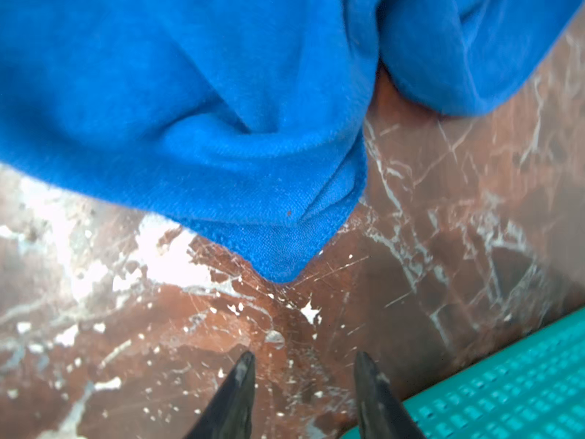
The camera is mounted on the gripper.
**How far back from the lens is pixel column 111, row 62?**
The depth is 9.5 centimeters.

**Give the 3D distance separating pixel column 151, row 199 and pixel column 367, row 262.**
Approximately 11.3 centimeters.

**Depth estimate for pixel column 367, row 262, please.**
It's roughly 14.4 centimeters from the lens.

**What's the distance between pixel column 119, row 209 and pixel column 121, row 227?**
Close to 0.7 centimeters.

